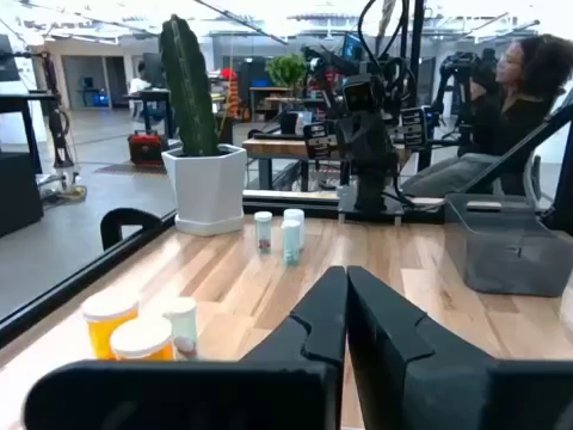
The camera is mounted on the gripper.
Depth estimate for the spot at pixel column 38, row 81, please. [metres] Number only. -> 4.015
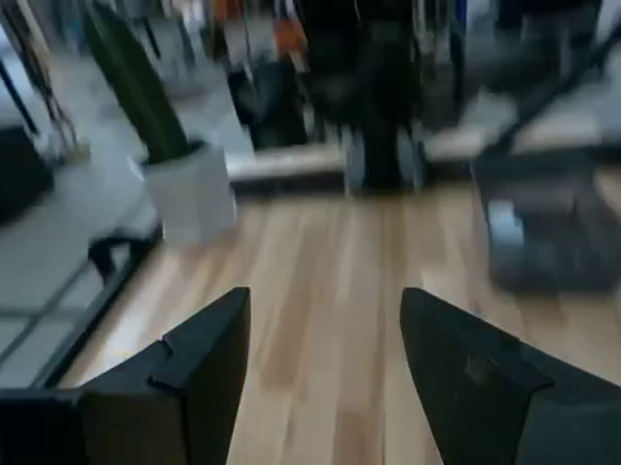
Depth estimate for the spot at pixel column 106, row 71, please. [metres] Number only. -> 0.540
